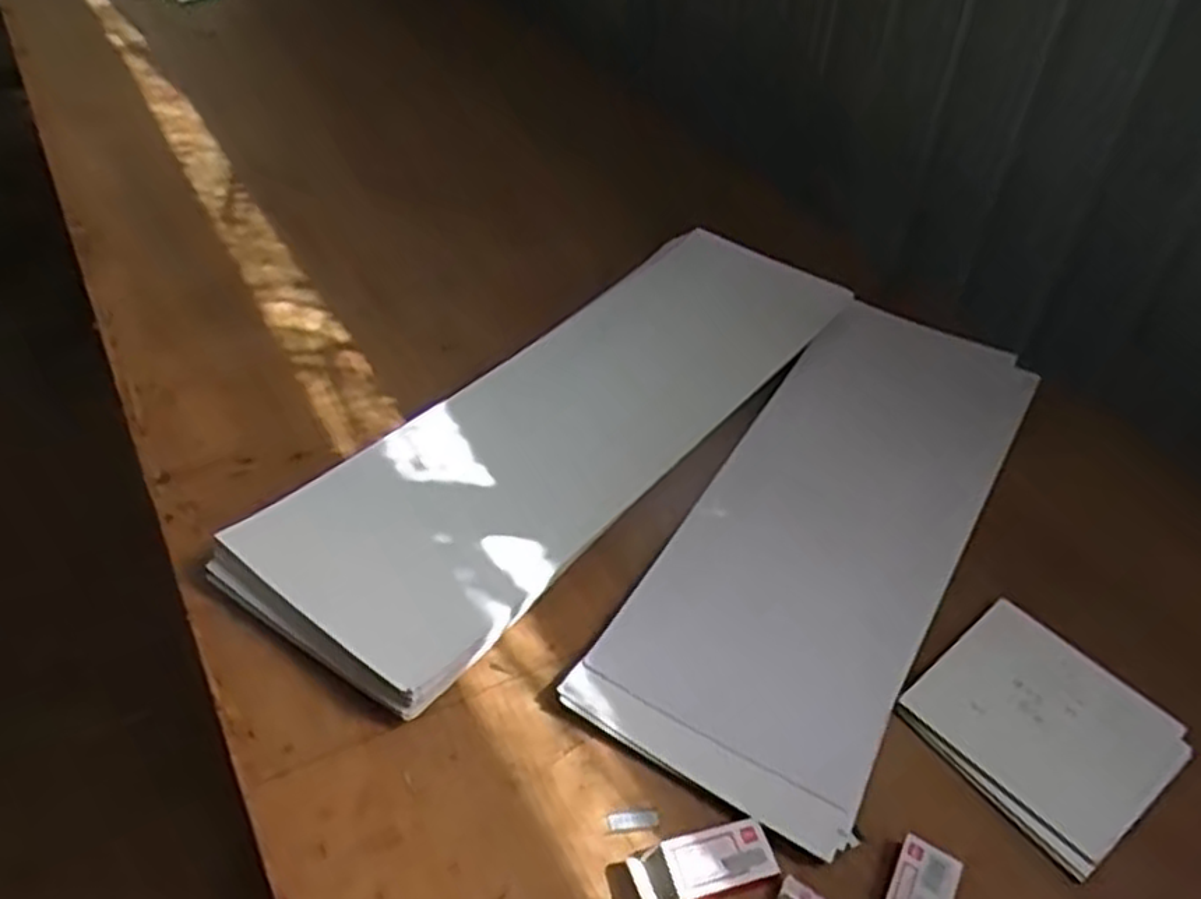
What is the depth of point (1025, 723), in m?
0.663
